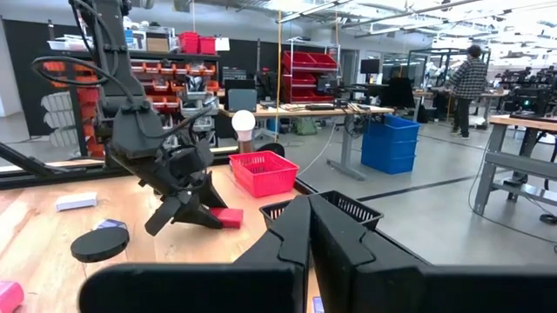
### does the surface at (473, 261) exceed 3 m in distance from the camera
no

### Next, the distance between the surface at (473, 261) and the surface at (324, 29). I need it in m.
approx. 4.48 m

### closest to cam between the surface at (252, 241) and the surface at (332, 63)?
the surface at (252, 241)

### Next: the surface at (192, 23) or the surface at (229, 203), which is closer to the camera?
the surface at (229, 203)

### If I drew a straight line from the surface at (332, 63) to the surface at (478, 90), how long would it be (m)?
approx. 2.54 m

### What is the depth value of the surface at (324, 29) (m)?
approx. 5.06 m

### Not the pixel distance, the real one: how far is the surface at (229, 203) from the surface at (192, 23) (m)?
approx. 4.64 m

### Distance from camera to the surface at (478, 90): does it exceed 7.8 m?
no

